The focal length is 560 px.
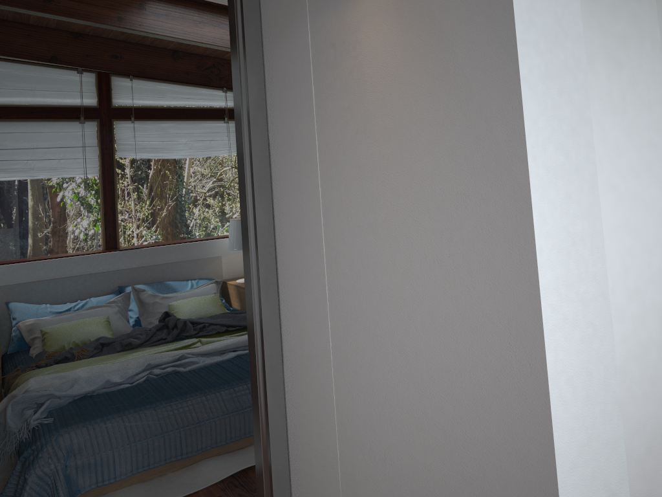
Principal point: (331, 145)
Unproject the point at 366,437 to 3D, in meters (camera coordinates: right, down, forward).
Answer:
(0.07, 0.57, 1.10)

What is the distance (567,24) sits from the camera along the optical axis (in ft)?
2.76

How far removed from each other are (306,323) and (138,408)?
2073 millimetres

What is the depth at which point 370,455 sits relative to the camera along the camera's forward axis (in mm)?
1090

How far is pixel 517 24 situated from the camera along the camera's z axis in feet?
2.56

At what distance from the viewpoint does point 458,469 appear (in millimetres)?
891

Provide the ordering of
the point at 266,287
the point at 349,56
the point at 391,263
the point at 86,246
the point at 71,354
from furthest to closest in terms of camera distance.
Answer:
1. the point at 86,246
2. the point at 71,354
3. the point at 266,287
4. the point at 349,56
5. the point at 391,263

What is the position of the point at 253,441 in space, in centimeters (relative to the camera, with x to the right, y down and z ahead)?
(-42, 158, 302)

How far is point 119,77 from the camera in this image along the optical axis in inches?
207

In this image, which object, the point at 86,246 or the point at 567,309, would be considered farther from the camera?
the point at 86,246

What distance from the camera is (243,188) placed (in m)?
1.42

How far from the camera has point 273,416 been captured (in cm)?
136

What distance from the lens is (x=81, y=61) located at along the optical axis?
203 inches

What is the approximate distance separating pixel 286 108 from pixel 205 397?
228 cm

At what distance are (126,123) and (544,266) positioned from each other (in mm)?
5009

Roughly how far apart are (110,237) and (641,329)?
4457 millimetres

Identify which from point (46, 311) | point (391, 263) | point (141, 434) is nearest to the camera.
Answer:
point (391, 263)

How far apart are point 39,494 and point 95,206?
2910mm

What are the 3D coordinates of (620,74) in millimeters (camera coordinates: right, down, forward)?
(975, -239, 1897)

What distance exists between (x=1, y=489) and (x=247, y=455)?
1166 mm

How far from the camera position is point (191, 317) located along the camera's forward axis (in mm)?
4447

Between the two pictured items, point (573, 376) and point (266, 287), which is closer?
point (573, 376)

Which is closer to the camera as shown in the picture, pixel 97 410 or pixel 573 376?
pixel 573 376
